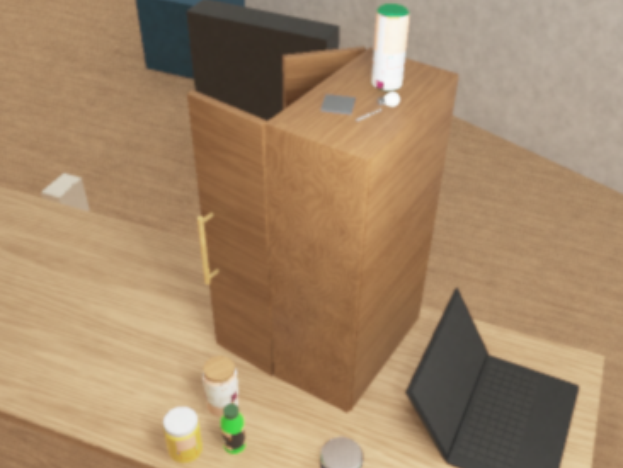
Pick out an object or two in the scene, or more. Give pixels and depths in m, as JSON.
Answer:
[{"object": "bottle", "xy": [232, 429], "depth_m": 1.331}, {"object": "can", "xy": [390, 46], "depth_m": 1.186}, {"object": "jar", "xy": [182, 434], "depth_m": 1.306}]

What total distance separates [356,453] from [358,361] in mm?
178

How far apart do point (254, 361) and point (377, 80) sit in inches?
26.31

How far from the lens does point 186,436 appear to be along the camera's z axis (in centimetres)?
131.4

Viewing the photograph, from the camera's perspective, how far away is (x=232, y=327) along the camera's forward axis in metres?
1.525

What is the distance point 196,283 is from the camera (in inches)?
69.53

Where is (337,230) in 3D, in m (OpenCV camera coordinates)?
(0.045, -0.005, 1.183)

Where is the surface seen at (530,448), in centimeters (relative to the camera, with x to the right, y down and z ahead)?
(44.1, 43.2, 137.9)

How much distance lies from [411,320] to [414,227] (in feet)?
1.061

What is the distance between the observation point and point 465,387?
4.796 feet

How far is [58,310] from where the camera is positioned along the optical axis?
1687mm

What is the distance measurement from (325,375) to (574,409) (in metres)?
0.539

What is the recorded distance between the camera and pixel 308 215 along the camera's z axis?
3.943ft

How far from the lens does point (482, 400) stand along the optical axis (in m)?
1.472

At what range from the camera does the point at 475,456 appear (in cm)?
136.3
